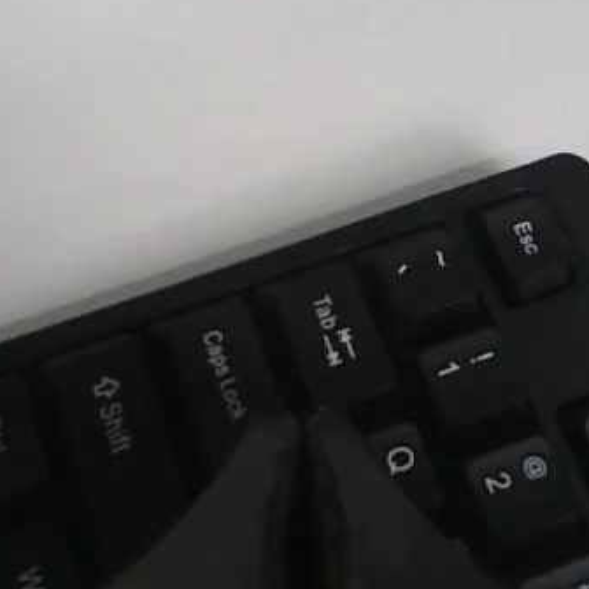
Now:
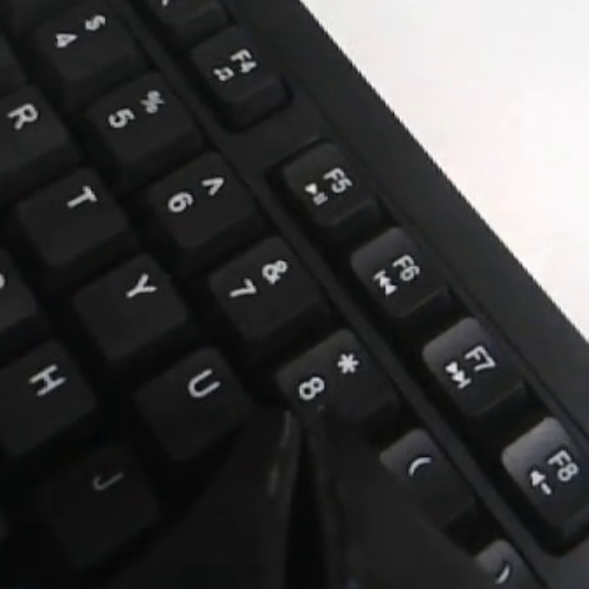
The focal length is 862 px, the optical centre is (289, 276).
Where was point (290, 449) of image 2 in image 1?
on the gripper
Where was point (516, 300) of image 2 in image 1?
out of view
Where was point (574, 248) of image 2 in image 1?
out of view
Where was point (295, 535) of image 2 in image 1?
on the gripper
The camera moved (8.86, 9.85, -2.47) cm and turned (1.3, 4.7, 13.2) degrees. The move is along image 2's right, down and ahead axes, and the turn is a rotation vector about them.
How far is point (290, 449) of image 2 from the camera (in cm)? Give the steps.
In image 1: it moves with the camera, so can't triangulate
Estimated depth ≈ 10.1 cm
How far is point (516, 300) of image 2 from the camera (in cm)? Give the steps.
In image 1: out of view, so can't triangulate
Estimated depth ≈ 13.8 cm
